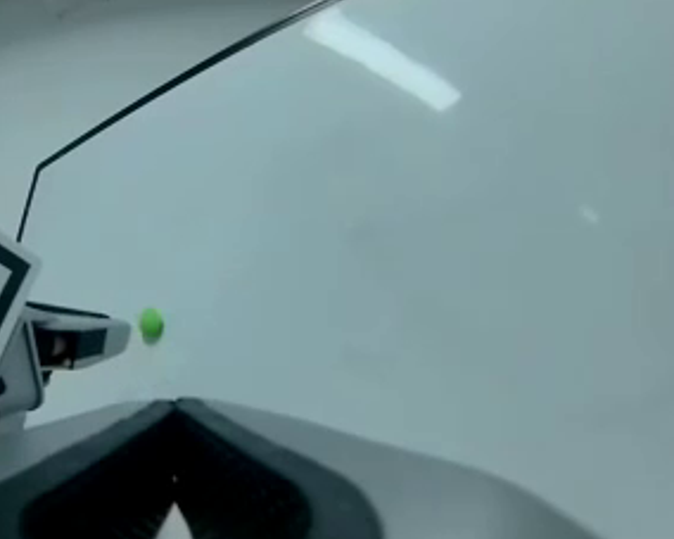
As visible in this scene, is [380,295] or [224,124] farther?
[224,124]

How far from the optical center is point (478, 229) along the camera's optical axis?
26.3 centimetres

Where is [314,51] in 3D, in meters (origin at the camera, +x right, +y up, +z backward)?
(-0.010, 0.238, -0.365)

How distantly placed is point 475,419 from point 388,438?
2.12 inches

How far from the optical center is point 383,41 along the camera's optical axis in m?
0.338

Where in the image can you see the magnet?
[153, 321]

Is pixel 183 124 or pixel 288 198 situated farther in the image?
pixel 183 124

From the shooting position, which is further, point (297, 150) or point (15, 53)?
point (15, 53)

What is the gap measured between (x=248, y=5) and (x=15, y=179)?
1.343 m

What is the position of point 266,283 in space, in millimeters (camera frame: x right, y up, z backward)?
(-56, -12, -298)

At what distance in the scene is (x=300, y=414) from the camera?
10.08 inches

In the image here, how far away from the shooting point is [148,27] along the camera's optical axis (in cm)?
124.9

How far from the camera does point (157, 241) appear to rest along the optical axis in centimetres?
35.3

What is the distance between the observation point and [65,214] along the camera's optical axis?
1.430 feet

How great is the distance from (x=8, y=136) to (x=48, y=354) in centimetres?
137.9

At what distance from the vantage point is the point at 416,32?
0.328 meters

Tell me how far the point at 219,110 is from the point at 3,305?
34.3cm

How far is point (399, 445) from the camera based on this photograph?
233 millimetres
